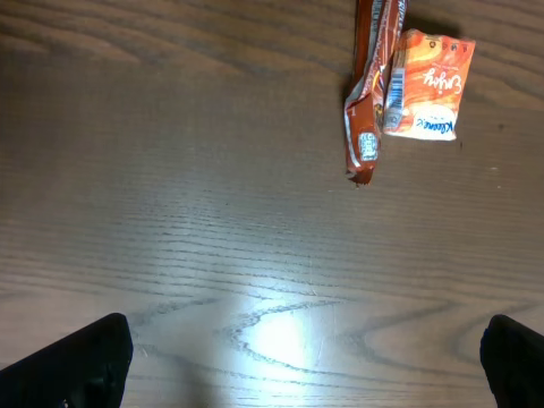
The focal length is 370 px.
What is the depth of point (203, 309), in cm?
31.0
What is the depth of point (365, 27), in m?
0.259
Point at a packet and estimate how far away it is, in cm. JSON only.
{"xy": [432, 60], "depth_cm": 25.7}
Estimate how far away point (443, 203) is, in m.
0.317
